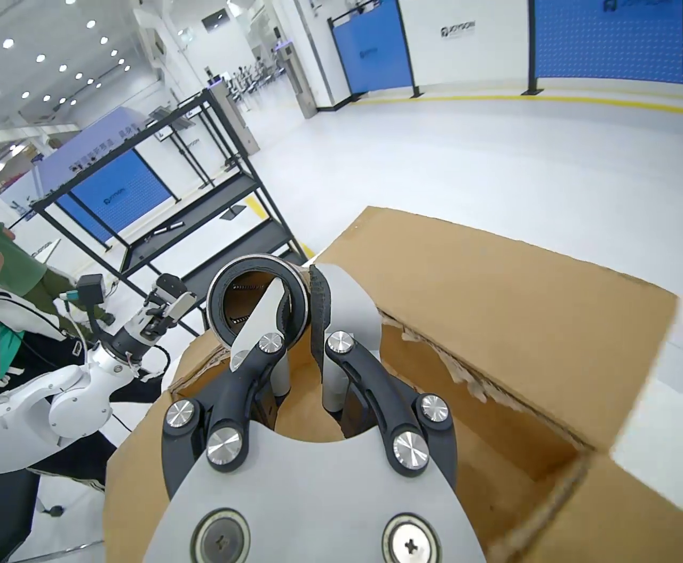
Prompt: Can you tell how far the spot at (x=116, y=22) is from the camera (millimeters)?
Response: 3710

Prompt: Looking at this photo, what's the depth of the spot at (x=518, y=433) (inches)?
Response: 7.7

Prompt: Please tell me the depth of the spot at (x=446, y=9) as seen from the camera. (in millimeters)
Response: 2281

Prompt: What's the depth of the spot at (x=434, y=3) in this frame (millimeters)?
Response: 2323

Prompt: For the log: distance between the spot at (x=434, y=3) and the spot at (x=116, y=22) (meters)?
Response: 5.035

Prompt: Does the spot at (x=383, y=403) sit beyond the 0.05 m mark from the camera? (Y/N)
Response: Y

